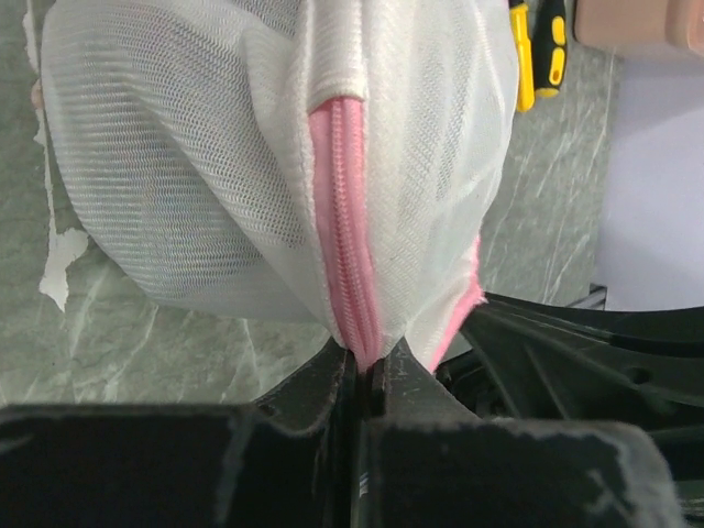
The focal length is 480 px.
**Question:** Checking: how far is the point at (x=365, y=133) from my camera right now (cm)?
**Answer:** approximately 10.2 cm

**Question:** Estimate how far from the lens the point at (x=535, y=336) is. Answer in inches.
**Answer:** approximately 7.6 in

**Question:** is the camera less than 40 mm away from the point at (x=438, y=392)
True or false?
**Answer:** false

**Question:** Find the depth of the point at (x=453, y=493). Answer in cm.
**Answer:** approximately 3.0 cm

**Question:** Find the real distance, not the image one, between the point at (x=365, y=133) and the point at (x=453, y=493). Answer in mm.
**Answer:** approximately 83 mm

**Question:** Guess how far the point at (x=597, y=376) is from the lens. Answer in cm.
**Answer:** approximately 18.3 cm

